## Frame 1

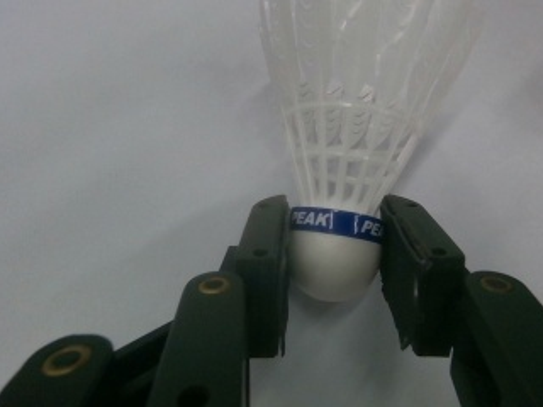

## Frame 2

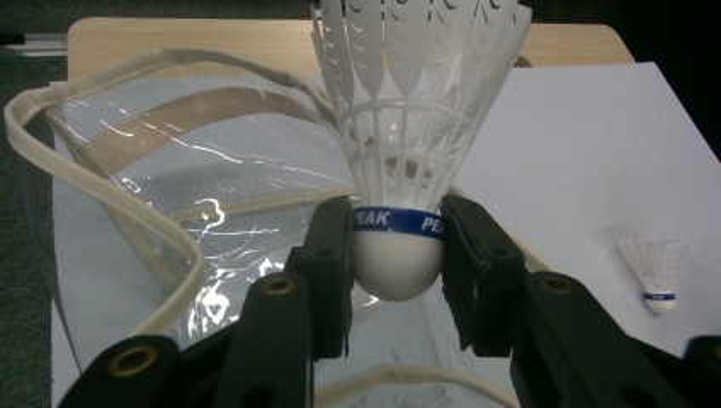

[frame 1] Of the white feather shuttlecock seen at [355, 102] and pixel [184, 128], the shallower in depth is the white feather shuttlecock seen at [355, 102].
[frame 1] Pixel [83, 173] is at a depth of 117 mm.
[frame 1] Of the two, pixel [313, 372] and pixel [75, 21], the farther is pixel [75, 21].
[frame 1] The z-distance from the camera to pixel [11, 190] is 113 mm.
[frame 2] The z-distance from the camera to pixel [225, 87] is 249 mm.
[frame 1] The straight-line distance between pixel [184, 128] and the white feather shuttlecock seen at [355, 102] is 68 mm.
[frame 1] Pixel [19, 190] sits 114 mm from the camera.
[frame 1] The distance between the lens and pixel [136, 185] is 117 mm.
